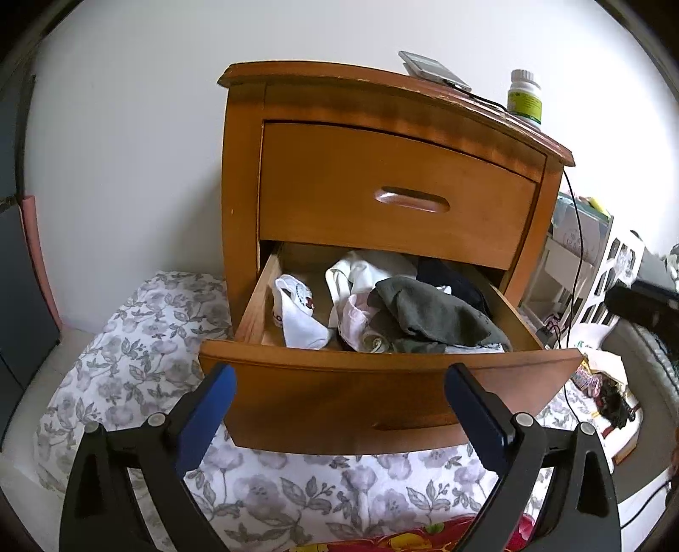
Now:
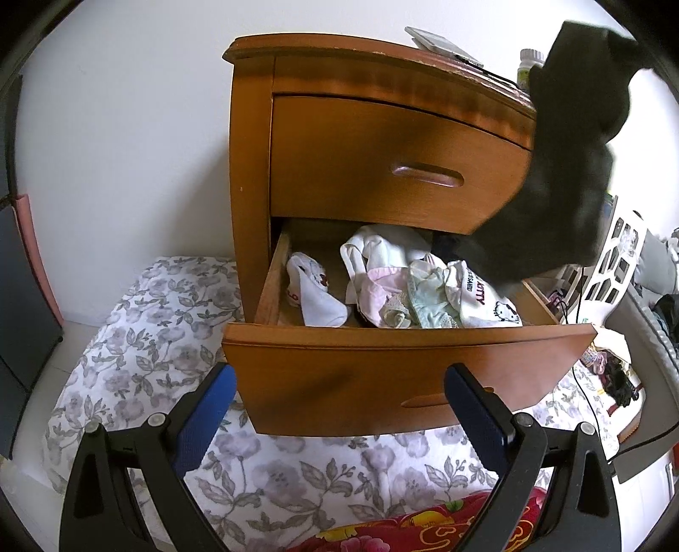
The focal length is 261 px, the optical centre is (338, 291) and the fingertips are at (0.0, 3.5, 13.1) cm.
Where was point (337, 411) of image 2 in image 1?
[320, 429]
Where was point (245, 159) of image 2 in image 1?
[236, 182]
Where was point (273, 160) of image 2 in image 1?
[263, 184]
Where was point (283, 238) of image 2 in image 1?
[272, 261]
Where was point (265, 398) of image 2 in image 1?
[248, 413]
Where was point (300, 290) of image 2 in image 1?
[282, 312]
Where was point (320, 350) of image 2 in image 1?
[299, 370]
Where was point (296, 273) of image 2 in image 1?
[279, 295]
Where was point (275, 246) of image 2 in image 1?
[263, 268]
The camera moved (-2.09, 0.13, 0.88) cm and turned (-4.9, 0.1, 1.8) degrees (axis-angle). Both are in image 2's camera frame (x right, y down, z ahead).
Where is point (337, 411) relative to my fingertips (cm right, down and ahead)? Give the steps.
Match in image 1: (320, 429)
Lens distortion: too large to triangulate
Depth ~ 20.4 cm
Right of the camera ~ -0.1 cm
Down from the camera ~ 10.2 cm
Offset = (right, down, depth) - fingertips = (-0.1, 10.2, 20.4) - (0.0, 3.5, 13.1) = (-0.1, 6.7, 7.3) cm
Between the fingers? no
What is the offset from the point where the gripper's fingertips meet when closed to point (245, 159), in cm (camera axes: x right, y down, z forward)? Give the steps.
Match in image 1: (236, 182)
Lens distortion: significant, but it mostly cancels in the depth
Corrected for the turn = (236, 182) rotated by (4.9, -0.1, -1.8) degrees = (227, 158)
Shift in x = 227 - 245 = -18 px
Pixels from centre = 227 - 338 = -111 px
Depth = (focal length * move right - pixels from centre * move ahead) / shift = (261 * (-2.09) - (-111) * 0.88) / (-18) = (-545.49 - (-97.68)) / (-18) = -447.81 / (-18) = 24.9 cm
Right of the camera ~ -10.3 cm
Down from the camera ~ -14.7 cm
Offset = (right, down, depth) - fingertips = (-10.3, -14.7, 24.9) - (0.0, 3.5, 13.1) = (-10.3, -18.2, 11.8) cm
Between the fingers? no
